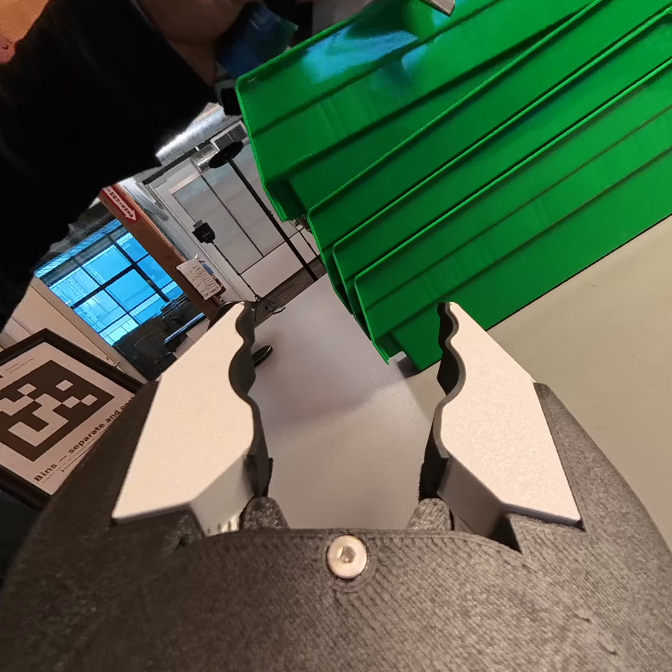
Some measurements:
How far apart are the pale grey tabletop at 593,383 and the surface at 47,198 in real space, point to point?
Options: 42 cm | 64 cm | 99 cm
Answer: 42 cm
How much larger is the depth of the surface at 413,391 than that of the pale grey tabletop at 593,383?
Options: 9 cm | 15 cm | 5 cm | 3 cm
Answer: 9 cm
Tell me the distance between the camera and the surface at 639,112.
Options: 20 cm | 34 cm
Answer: 20 cm
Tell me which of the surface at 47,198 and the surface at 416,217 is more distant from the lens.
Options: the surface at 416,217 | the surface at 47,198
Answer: the surface at 47,198
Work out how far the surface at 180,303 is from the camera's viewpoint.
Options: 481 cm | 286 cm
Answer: 481 cm
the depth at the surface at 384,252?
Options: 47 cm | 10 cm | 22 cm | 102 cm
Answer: 22 cm
